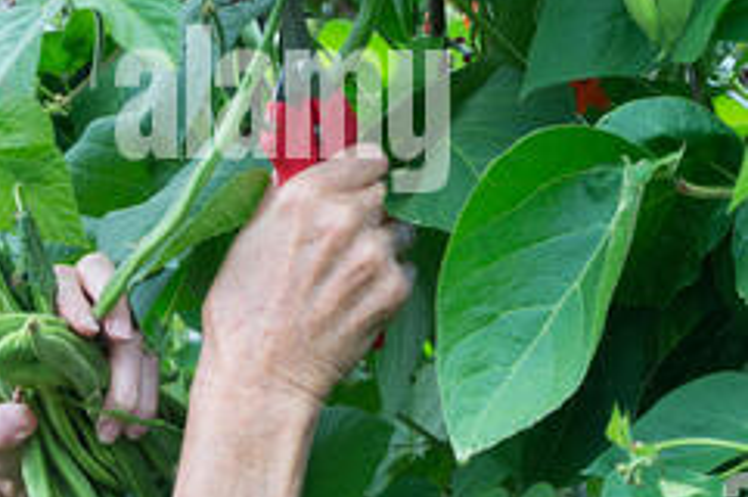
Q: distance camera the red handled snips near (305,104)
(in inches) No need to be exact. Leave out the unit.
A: 47
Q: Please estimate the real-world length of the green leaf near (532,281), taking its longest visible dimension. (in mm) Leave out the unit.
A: 140
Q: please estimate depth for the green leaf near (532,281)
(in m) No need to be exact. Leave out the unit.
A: 1.06
